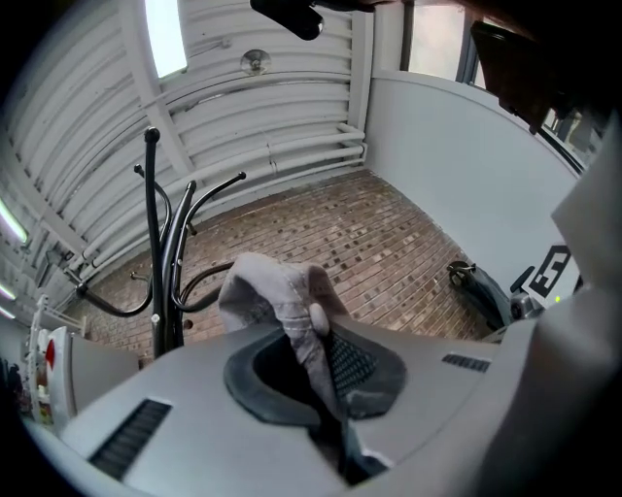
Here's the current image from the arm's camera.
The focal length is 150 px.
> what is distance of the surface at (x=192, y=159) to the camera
105.7 centimeters.
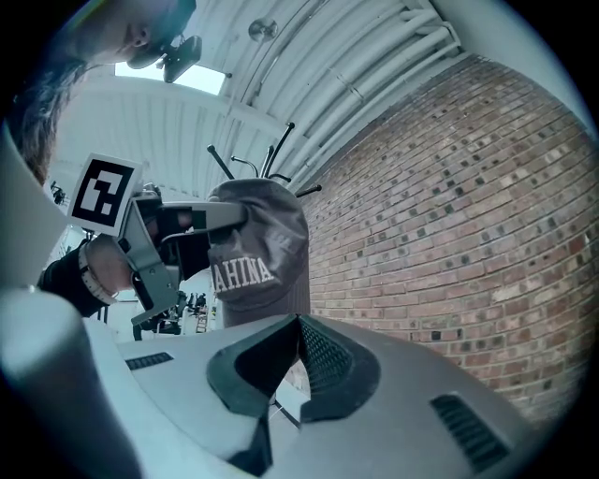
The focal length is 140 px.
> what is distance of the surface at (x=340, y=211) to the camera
104.8 centimeters.
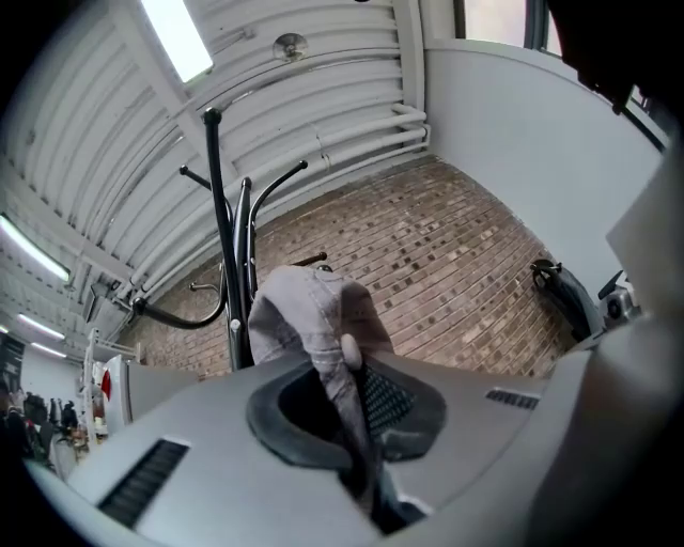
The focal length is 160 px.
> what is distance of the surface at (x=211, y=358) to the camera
87.1 centimeters.
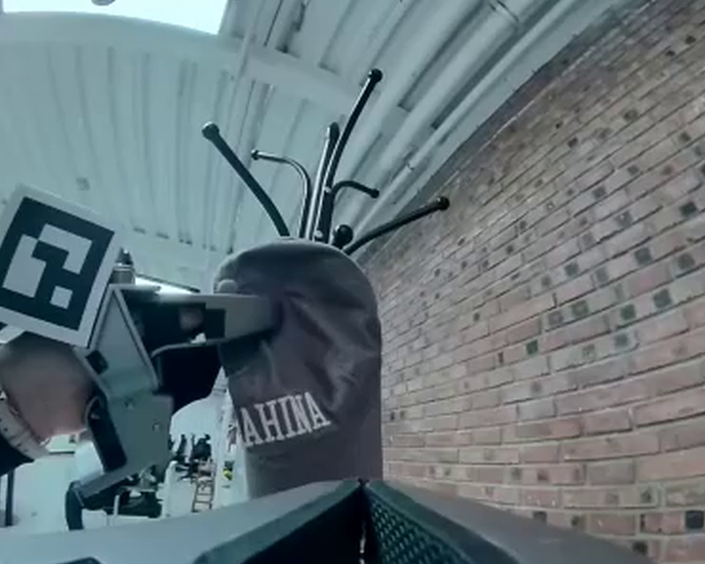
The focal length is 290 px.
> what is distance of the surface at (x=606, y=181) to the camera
63.5 centimeters.
